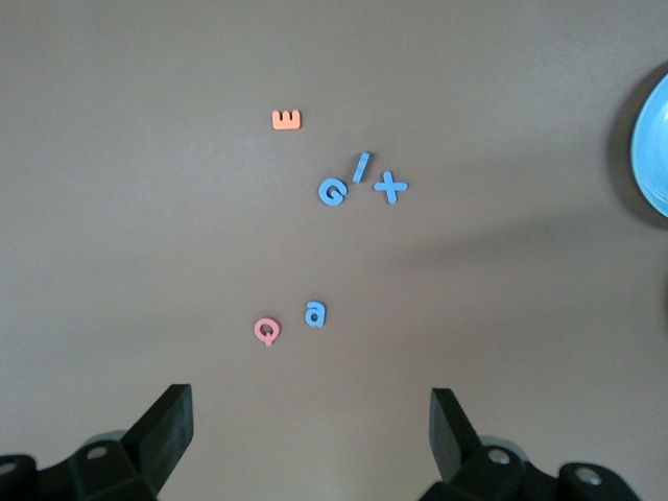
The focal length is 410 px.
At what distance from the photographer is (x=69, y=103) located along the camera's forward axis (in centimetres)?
49.1

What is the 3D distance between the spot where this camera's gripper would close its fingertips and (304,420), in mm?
437

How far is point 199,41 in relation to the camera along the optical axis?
46.4 cm

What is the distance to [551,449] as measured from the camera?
1.796 ft

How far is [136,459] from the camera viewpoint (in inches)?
4.72

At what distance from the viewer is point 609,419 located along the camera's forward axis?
0.532 meters

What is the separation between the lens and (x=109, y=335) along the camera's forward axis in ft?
1.832

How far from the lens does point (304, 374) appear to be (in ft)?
1.803

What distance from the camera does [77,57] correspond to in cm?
47.8

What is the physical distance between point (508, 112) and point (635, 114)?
0.138m

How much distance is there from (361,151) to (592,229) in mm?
291

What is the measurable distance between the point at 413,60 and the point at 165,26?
0.946 feet

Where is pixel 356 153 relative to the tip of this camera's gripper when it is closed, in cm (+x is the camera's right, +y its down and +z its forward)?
(3.3, -18.2, 31.6)

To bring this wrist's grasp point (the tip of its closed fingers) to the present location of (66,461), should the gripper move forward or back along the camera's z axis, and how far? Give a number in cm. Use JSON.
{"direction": "back", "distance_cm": 5.4}

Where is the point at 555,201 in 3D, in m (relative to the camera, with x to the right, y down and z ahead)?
(0.259, -0.063, 0.476)

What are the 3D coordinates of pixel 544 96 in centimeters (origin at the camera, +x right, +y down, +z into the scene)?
(23.3, -17.8, 45.1)

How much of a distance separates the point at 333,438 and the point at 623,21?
0.613m

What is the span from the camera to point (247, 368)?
0.554 m

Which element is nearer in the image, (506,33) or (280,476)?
(506,33)

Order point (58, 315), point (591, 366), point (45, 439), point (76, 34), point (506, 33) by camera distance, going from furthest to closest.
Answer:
1. point (45, 439)
2. point (58, 315)
3. point (591, 366)
4. point (76, 34)
5. point (506, 33)

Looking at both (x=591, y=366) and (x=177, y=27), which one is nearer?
(x=177, y=27)

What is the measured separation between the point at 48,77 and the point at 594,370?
774 millimetres

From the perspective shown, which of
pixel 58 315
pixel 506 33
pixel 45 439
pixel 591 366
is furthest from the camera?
pixel 45 439

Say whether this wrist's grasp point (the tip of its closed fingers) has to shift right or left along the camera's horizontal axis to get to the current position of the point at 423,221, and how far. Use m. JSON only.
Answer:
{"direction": "right", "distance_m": 0.115}

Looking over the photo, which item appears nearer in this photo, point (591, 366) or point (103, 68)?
point (103, 68)

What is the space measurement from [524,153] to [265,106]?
30.7cm

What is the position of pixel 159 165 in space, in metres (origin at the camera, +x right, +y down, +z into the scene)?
(-0.221, -0.111, 0.500)
